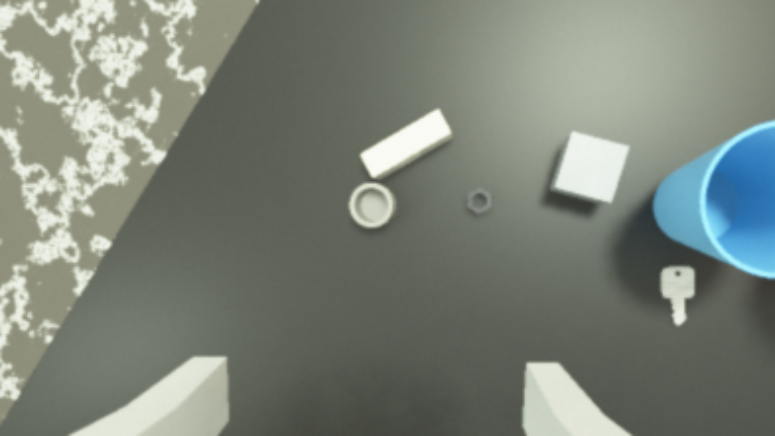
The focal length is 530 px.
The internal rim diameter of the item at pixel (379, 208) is 0.024 meters.
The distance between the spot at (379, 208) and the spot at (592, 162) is 0.150 meters.
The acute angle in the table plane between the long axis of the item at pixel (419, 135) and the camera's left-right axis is 29 degrees.
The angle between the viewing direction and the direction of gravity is 12 degrees.
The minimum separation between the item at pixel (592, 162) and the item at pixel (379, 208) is 0.109 meters.
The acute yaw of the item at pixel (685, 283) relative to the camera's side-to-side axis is 87 degrees.
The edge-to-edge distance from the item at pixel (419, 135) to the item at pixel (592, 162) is 0.076 meters.
